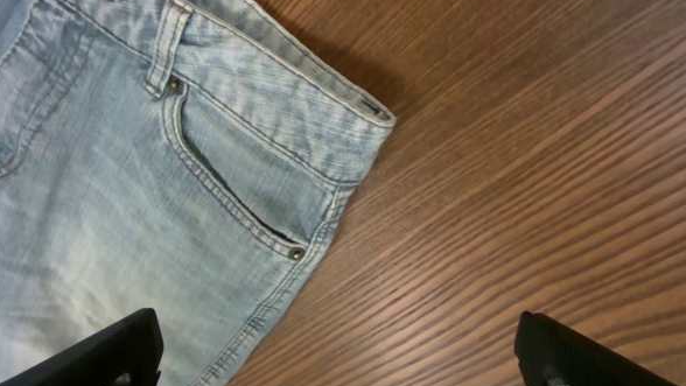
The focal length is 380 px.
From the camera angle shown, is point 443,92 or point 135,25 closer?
point 443,92

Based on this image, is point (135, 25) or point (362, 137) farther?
point (135, 25)

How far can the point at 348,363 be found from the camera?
26.2 centimetres

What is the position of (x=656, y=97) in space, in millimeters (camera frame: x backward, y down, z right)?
(-163, -42, 138)

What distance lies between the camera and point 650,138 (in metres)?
0.169

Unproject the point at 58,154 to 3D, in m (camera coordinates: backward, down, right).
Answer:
(-0.256, -0.026, -0.193)

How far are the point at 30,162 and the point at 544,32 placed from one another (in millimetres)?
327

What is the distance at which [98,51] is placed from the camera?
0.220 metres

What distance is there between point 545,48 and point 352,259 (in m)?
0.149

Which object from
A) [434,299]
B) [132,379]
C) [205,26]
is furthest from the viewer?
[434,299]

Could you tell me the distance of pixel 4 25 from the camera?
0.229m

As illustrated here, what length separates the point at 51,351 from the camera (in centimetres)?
34.2

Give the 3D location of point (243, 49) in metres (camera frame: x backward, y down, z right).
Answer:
(-0.199, -0.076, -0.053)

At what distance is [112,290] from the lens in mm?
293

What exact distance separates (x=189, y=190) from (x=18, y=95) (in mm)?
130

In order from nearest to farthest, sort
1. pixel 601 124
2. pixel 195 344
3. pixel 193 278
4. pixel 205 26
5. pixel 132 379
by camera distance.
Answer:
pixel 132 379
pixel 601 124
pixel 205 26
pixel 193 278
pixel 195 344

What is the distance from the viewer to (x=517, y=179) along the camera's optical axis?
190 mm

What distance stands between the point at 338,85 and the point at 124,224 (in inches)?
7.24

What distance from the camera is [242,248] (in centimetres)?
24.7

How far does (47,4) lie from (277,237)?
18.9 centimetres

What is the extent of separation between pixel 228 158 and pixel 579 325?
22.4 centimetres

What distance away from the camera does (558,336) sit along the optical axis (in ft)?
0.257

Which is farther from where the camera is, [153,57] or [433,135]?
[153,57]
